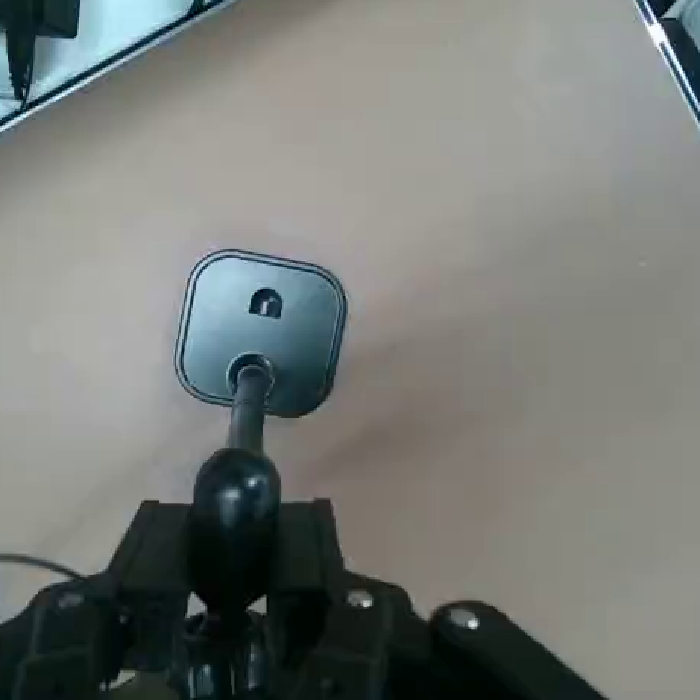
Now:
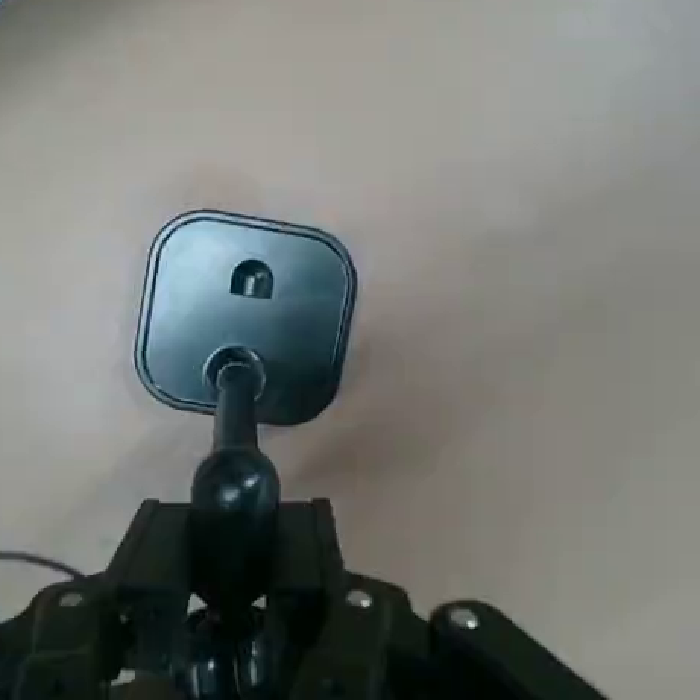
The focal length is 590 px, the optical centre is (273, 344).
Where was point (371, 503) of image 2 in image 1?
[357, 481]
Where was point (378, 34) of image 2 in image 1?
[366, 115]
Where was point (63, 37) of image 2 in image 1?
[124, 116]
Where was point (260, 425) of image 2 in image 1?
[268, 419]
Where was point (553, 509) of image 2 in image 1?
[503, 488]
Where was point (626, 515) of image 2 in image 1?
[562, 494]
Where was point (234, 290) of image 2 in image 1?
[252, 311]
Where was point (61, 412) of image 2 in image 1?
[115, 404]
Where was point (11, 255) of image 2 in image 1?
[79, 282]
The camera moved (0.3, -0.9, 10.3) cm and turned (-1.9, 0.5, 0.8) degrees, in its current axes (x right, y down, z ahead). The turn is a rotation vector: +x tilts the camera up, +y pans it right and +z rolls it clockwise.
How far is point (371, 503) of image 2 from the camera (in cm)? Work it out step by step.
Same point in image 1: (357, 481)
Lens distortion: small
Corrected for the turn = (357, 481) rotated by (1.9, -0.5, -0.8) degrees = (353, 459)
Shift in y = 459 − 503 = -44 px
Pixels from centre = 459 − 344 = 115 px
Depth = (focal length × move down − pixels from centre × move ahead) / shift = (590 × (-0.9) − 115 × 10.3) / (-44) = (-531 − 1184.5) / (-44) = -1715.5 / (-44) = 39.0 cm
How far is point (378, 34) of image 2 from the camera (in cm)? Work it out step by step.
Same point in image 1: (366, 115)
Lens distortion: small
Corrected for the turn = (366, 115) rotated by (1.9, -0.5, -0.8) degrees = (359, 91)
Shift in y = 91 − 34 = 57 px
Pixels from centre = 91 − 344 = -253 px
Depth = (focal length × move down − pixels from centre × move ahead) / shift = (590 × (-0.9) − (-253) × 10.3) / 57 = (-531 − (-2605.9)) / 57 = 2074.9 / 57 = 36.4 cm
